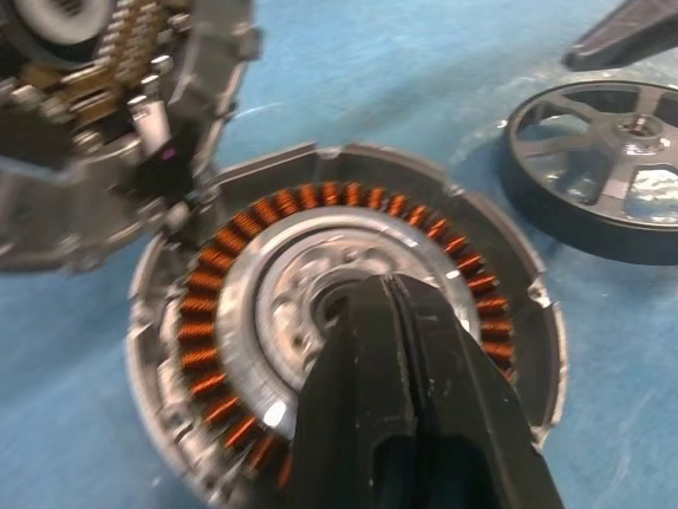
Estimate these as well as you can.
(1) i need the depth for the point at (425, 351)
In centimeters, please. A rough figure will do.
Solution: Close to 7 cm.
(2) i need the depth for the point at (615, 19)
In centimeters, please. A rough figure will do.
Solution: Close to 11 cm.
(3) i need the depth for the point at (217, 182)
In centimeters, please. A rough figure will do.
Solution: Close to 11 cm.
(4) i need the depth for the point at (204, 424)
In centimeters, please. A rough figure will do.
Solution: Close to 9 cm.
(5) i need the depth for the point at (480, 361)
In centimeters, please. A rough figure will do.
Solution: Close to 7 cm.
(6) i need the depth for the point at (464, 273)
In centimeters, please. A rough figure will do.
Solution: Close to 12 cm.
